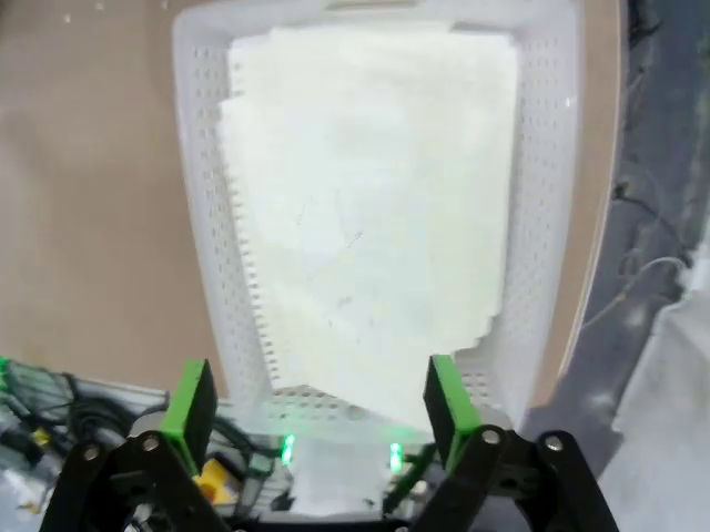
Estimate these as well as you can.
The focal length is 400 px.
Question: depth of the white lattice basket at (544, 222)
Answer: 22.3 cm

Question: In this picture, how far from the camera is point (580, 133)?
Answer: 25.0 cm

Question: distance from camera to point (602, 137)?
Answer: 24.9 cm

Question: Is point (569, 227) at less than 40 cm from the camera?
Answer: yes

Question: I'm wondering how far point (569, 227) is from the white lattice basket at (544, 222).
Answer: 7.9 cm

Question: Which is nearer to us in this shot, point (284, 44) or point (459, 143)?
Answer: point (284, 44)

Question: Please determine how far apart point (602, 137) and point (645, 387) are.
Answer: 154.2 cm

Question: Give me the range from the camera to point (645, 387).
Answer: 129.2 cm

